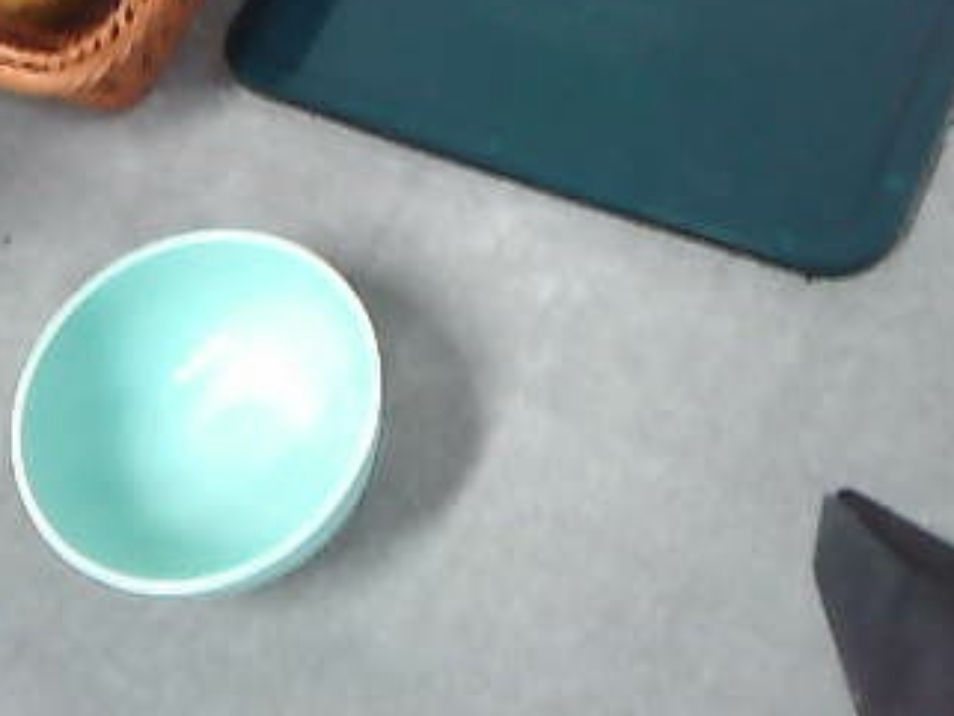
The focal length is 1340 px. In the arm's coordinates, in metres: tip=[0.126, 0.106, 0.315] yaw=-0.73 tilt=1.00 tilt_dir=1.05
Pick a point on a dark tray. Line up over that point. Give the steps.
Dark tray: pixel (705, 49)
Where the gripper would land: below the image
Error right in the image ~ 0.059 m
Error up in the image ~ 0.288 m
Image right, in the arm's axes = (cos(yaw), sin(yaw)) = (cos(-0.73), sin(-0.73)) = (0.745, -0.667)
Image up, in the arm's axes = (-sin(yaw), cos(yaw)) = (0.667, 0.745)
Move = error right * image right + error up * image up = 0.059 * (0.745, -0.667) + 0.288 * (0.667, 0.745) = (0.236, 0.175) m
New position = tip + move = (0.126, 0.106) + (0.236, 0.175) = (0.362, 0.281) m
Length of the move = sqrt(0.236**2 + 0.175**2) = 0.294 m
Lined up to begin with (within 0.02 m)? 0.294 >= 0.02, so no
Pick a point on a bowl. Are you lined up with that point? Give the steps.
Bowl: pixel (197, 396)
Where the gripper would land: below the image
Error right in the image ~ -0.132 m
Error up in the image ~ 0.167 m
Image right, in the arm's axes = (cos(yaw), sin(yaw)) = (cos(-0.73), sin(-0.73)) = (0.745, -0.667)
Image up, in the arm's axes = (-sin(yaw), cos(yaw)) = (0.667, 0.745)
Move = error right * image right + error up * image up = -0.132 * (0.745, -0.667) + 0.167 * (0.667, 0.745) = (0.013, 0.212) m
New position = tip + move = (0.126, 0.106) + (0.013, 0.212) = (0.139, 0.318) m
Length of the move = sqrt(0.013**2 + 0.212**2) = 0.212 m
Lined up (within 0.02 m)? 0.212 >= 0.02, so no
